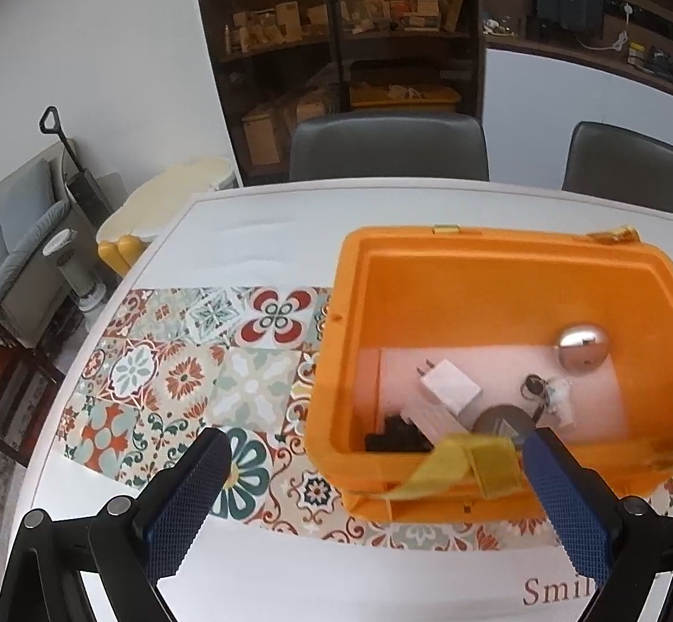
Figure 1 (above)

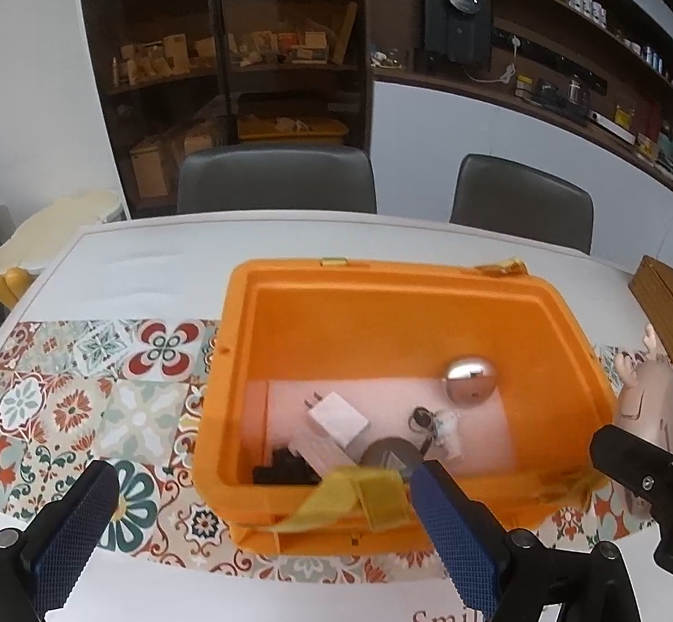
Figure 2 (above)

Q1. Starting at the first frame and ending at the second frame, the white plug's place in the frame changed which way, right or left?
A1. Left

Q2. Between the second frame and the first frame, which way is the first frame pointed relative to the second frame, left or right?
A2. Left

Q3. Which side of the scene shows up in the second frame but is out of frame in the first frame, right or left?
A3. Right

